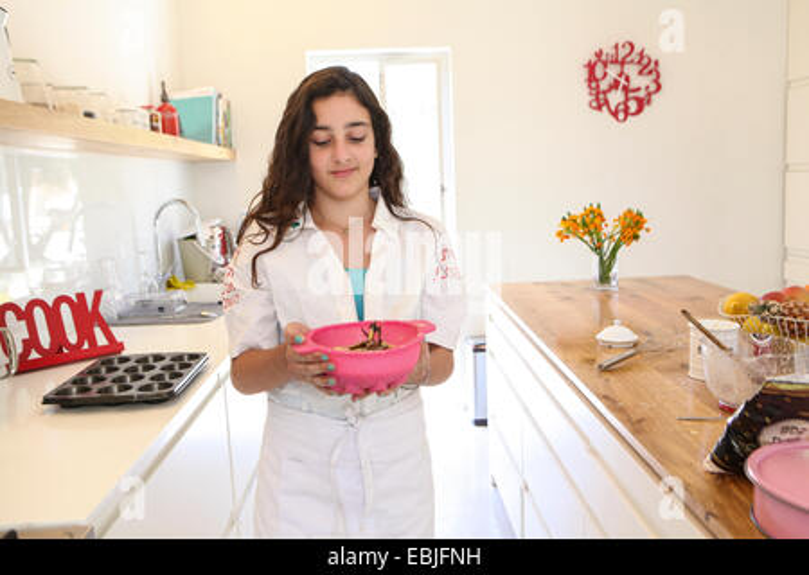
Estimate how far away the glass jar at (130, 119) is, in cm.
225.4
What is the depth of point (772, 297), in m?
1.512
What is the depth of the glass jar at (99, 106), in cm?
199.1
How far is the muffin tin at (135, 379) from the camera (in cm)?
154.2
